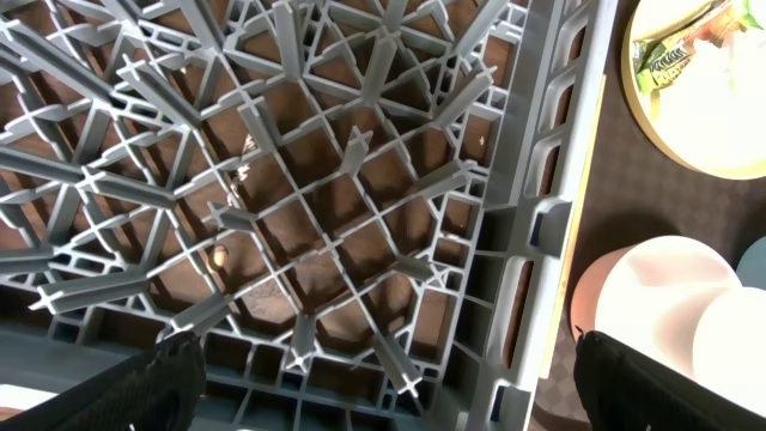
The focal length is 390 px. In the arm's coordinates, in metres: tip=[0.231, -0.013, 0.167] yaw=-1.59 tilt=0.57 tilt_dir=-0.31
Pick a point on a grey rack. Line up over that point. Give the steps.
Grey rack: at (463, 389)
Where the gripper would land: (337, 287)
Gap right in the image: about 0.078 m
Gap up in the image: about -0.062 m
Image right, in the arm's axes = (cos(yaw), sin(yaw)) = (cos(-1.59), sin(-1.59)) = (-0.019, -1.000)
Image up, in the arm's axes = (-sin(yaw), cos(yaw)) = (1.000, -0.019)
Move = gap right * image right + gap up * image up = 0.078 * (-0.019, -1.000) + (-0.062) * (1.000, -0.019) = (-0.063, -0.077) m
Goal = tip + move = (0.231, -0.013) + (-0.063, -0.077) = (0.168, -0.090) m
Length of the move = sqrt((-0.063)^2 + (-0.077)^2) = 0.099 m
Lined up before moving (within 0.02 m)? 0.099 >= 0.02, so no
